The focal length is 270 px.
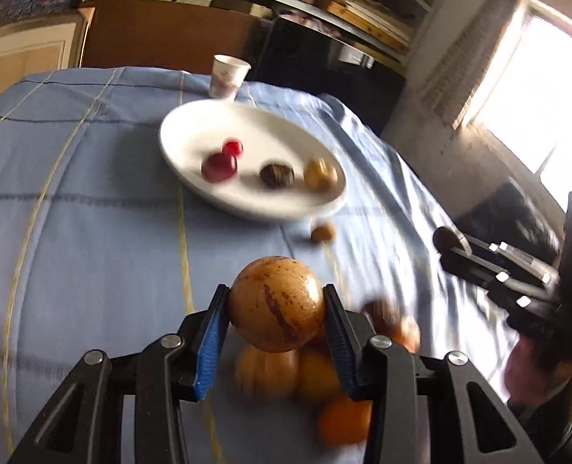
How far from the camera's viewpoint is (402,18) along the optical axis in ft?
3.84

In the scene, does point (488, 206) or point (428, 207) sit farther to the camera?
point (488, 206)

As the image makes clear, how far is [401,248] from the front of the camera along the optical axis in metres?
0.37

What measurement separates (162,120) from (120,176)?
0.15m

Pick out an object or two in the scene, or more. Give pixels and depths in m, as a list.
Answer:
- tan streaked fruit [277, 302]: 0.099 m
- white plate [189, 137]: 0.321 m

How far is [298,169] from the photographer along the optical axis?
1.262 feet

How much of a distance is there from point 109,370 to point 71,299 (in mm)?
140

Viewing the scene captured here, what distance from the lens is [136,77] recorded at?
1.358ft

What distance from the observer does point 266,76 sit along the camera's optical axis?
3.759 ft

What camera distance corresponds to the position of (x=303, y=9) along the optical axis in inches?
40.08

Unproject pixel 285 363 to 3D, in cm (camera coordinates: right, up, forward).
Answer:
(0.0, -8.6, 15.9)

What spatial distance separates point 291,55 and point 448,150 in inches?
42.09

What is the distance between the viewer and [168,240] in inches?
8.83

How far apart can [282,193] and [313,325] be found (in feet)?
0.80

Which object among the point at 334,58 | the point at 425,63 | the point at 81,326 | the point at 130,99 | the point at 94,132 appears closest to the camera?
the point at 81,326

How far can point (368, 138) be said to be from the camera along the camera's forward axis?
623 millimetres

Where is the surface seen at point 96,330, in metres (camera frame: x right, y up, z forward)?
(-0.137, -0.073, 0.146)

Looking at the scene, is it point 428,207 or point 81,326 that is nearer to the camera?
point 81,326
